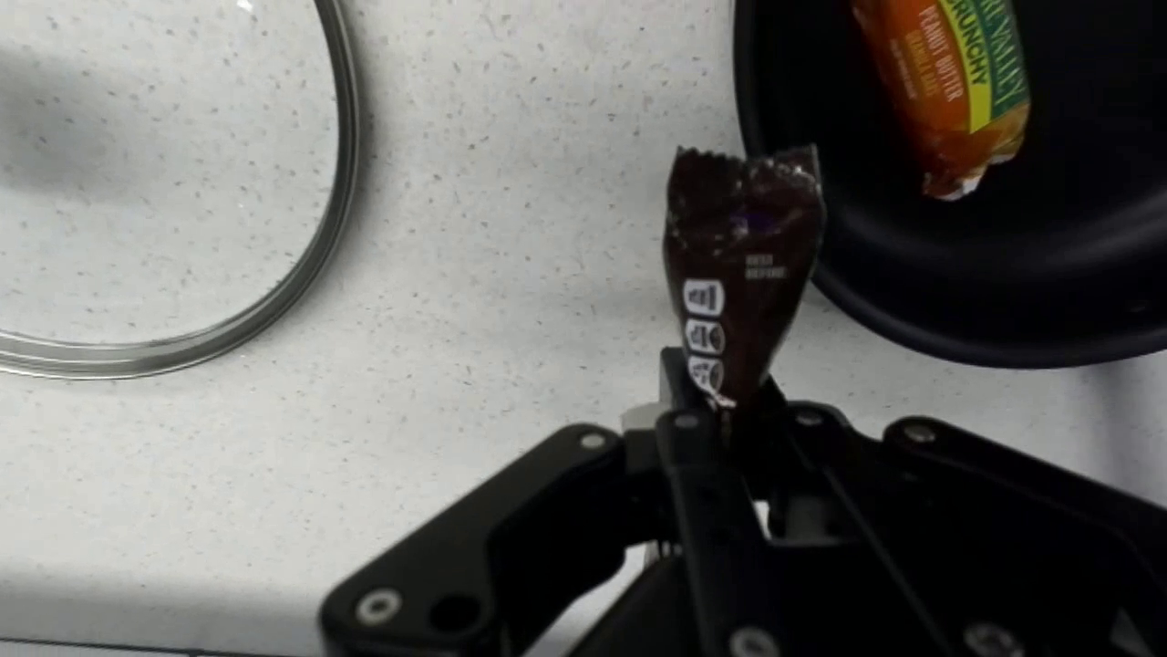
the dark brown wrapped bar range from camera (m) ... 0.126
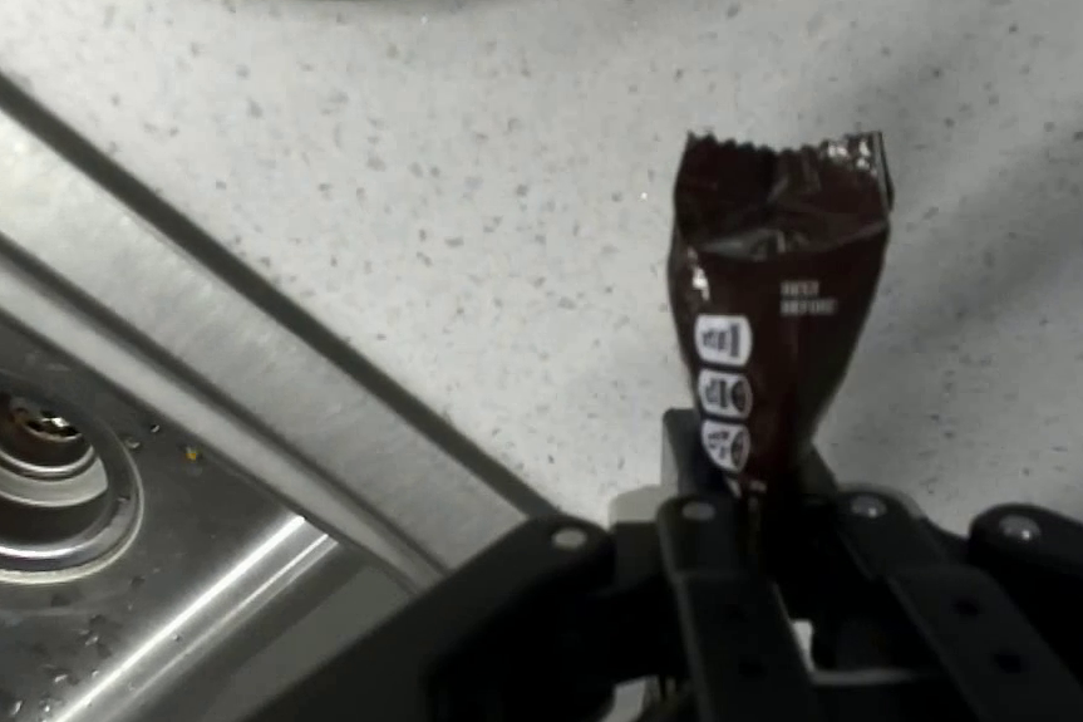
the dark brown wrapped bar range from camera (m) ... 0.125
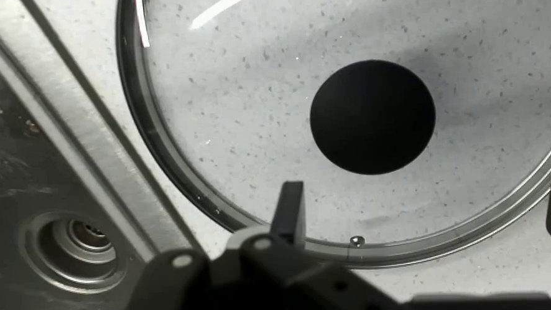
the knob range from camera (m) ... 0.209
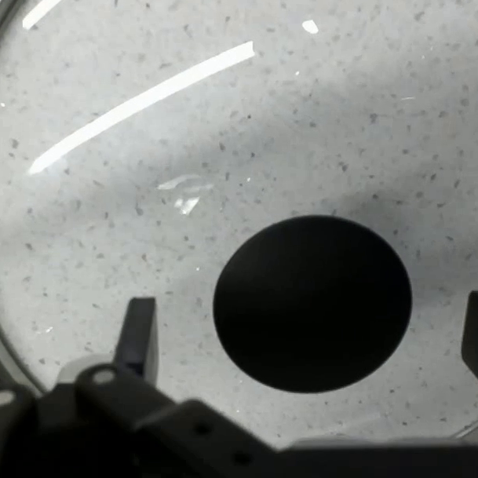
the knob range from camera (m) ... 0.167
